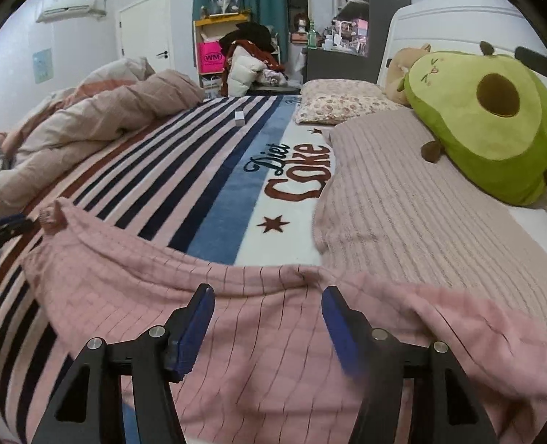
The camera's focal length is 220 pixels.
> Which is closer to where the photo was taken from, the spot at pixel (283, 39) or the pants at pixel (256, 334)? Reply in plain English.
Looks like the pants at pixel (256, 334).
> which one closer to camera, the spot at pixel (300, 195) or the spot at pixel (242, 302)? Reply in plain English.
Looks like the spot at pixel (242, 302).
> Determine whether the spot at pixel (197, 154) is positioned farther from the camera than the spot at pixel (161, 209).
yes
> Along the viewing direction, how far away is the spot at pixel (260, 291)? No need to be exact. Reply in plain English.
I'd say 16 cm.
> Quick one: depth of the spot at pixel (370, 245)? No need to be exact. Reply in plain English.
19 cm or so.
